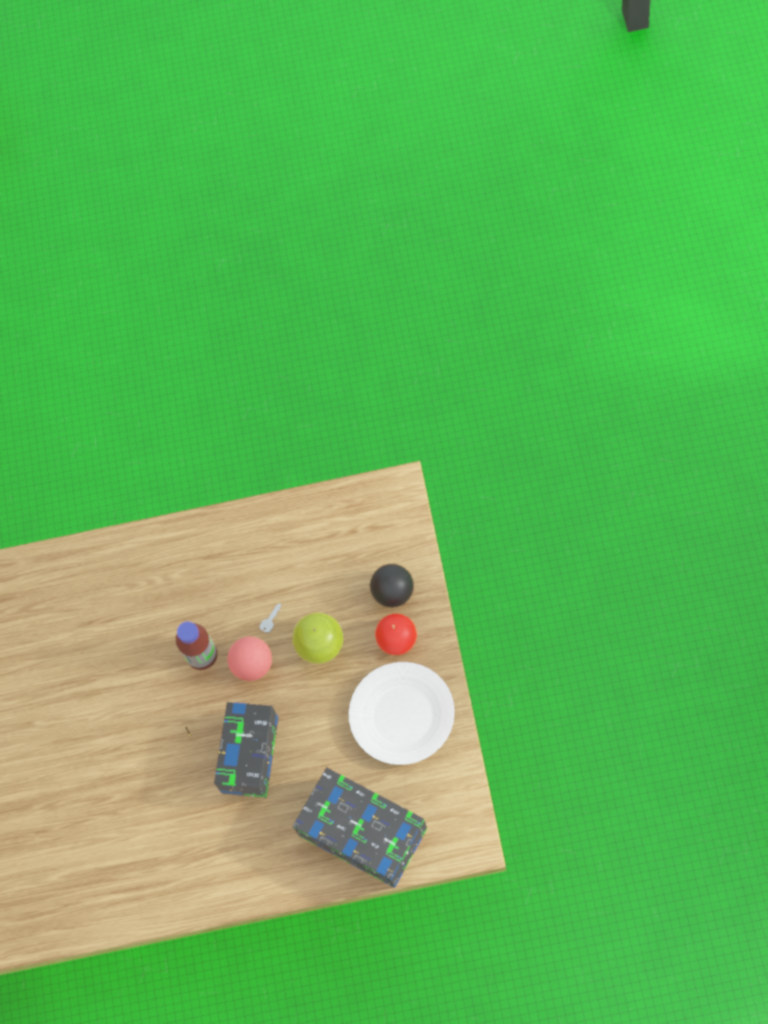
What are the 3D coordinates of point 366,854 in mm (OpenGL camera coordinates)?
(-25, -486, -2625)

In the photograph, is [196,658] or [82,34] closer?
[196,658]

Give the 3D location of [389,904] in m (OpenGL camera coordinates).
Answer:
(0.010, -0.706, -3.326)

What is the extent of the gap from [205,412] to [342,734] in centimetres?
115.2

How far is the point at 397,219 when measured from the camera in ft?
12.69

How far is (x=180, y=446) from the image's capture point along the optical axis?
3.72 metres

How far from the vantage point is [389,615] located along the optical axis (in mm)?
2779

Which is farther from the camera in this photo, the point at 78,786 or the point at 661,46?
the point at 661,46

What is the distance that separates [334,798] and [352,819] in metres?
0.04

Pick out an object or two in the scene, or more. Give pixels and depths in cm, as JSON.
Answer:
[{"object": "plate", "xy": [401, 713], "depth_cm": 276.4}, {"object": "box", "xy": [246, 749], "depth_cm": 270.6}]

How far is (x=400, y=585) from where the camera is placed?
2780 mm

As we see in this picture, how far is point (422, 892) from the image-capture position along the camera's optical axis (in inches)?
131.02

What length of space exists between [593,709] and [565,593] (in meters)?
0.23

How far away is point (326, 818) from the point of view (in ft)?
8.70

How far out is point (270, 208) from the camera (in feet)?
12.83

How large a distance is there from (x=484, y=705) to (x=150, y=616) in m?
0.82

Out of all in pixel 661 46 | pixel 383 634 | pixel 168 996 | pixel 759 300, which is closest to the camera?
pixel 383 634

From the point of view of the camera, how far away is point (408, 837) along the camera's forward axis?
8.622 feet
